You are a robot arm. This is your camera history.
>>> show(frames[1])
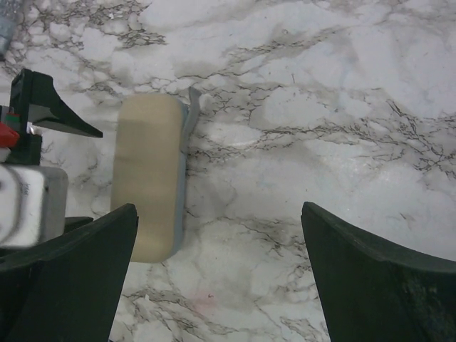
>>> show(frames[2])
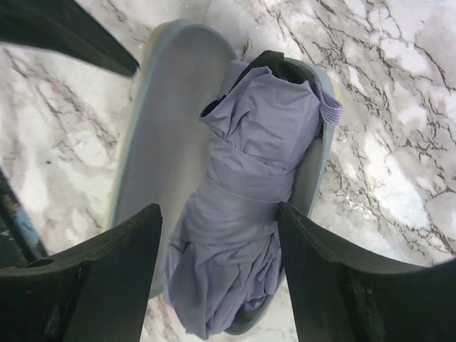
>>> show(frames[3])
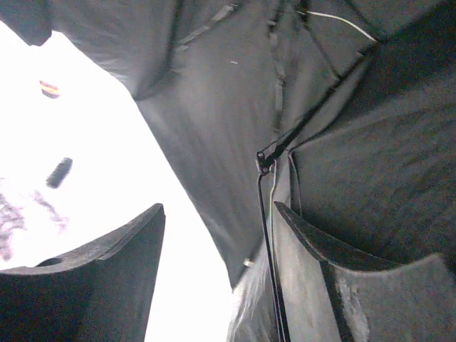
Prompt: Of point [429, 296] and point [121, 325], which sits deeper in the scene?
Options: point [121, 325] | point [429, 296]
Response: point [121, 325]

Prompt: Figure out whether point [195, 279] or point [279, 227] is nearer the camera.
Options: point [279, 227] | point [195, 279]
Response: point [279, 227]

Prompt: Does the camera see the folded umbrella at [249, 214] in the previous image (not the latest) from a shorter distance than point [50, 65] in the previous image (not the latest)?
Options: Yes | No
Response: Yes

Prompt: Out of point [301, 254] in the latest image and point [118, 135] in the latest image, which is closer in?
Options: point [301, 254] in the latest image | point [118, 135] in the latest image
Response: point [301, 254] in the latest image

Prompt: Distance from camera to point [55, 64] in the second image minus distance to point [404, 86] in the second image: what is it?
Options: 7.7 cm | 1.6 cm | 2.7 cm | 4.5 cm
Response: 4.5 cm

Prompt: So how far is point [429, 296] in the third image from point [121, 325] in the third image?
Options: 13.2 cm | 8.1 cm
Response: 8.1 cm

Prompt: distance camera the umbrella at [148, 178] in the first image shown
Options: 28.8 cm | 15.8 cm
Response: 28.8 cm

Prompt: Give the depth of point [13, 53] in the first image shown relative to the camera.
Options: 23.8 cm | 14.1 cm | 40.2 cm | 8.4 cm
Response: 40.2 cm

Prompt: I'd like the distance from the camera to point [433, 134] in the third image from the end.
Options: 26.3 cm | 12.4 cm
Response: 26.3 cm

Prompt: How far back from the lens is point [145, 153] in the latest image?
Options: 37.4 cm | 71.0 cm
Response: 71.0 cm

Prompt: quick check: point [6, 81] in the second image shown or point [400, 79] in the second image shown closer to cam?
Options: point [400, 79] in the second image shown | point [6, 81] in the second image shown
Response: point [400, 79] in the second image shown

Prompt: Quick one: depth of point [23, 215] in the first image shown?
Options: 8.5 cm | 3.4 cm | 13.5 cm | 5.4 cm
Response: 13.5 cm

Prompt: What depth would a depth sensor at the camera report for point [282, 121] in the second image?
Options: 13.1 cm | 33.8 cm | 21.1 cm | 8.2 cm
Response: 13.1 cm

